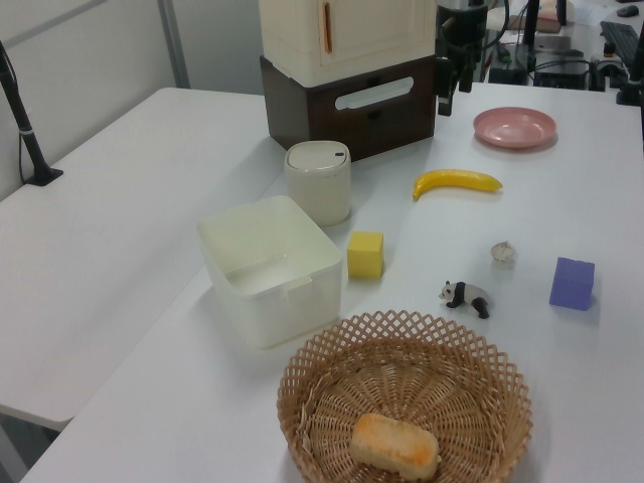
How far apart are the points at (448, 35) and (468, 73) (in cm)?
12.4
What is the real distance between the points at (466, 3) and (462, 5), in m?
0.006
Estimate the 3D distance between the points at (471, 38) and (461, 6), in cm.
5.6
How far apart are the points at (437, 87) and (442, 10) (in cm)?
11.3
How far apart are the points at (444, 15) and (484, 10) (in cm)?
6.0
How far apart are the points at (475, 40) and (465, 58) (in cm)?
3.4
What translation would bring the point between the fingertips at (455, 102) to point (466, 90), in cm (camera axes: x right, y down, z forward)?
2.5, -2.7, 2.5
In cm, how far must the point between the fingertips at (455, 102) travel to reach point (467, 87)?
4.5
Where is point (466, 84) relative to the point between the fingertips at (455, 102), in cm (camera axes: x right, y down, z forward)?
2.3, -3.5, 1.9
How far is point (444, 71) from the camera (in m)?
0.94
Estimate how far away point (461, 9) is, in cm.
91.1
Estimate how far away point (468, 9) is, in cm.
91.2
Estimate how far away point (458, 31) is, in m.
0.93
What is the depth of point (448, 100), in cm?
98.4
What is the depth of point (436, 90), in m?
0.96
